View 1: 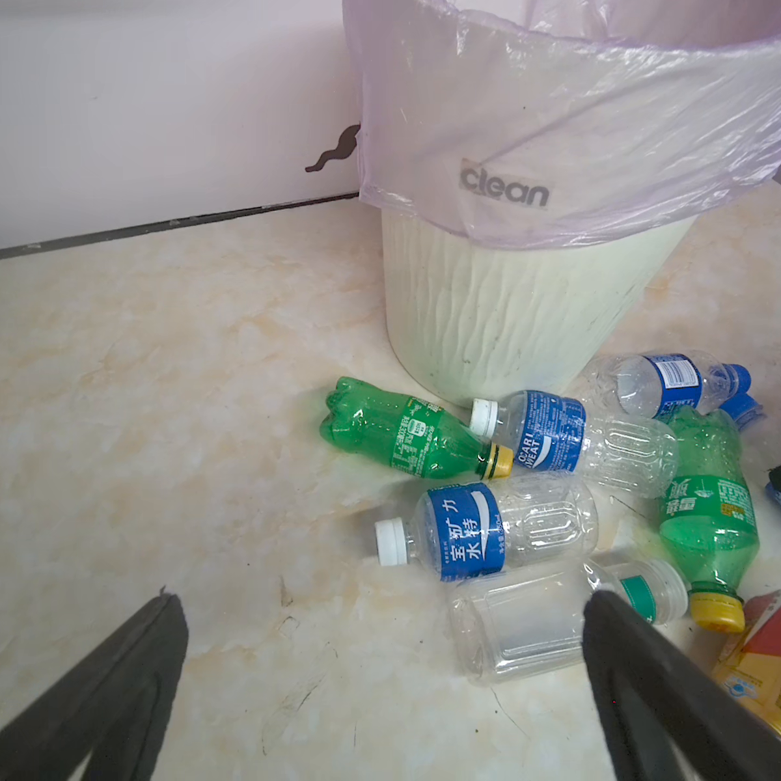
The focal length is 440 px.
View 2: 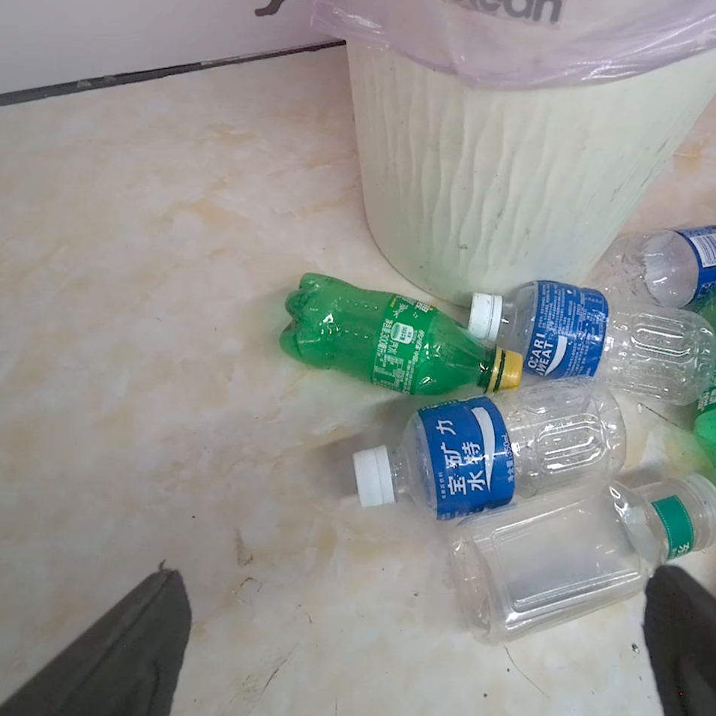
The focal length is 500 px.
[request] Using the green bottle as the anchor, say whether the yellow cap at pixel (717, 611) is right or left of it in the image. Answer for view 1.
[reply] Right.
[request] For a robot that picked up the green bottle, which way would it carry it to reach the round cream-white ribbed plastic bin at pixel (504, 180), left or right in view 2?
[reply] Right.
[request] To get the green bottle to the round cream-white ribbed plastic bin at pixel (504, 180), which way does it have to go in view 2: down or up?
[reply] Up.
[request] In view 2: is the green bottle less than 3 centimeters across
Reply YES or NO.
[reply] NO.
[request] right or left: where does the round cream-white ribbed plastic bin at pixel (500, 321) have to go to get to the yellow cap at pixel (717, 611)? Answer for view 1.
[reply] Right.
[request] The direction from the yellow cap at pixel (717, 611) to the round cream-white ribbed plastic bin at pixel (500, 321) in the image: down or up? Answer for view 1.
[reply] Up.
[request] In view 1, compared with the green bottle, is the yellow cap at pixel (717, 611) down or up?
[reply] Down.
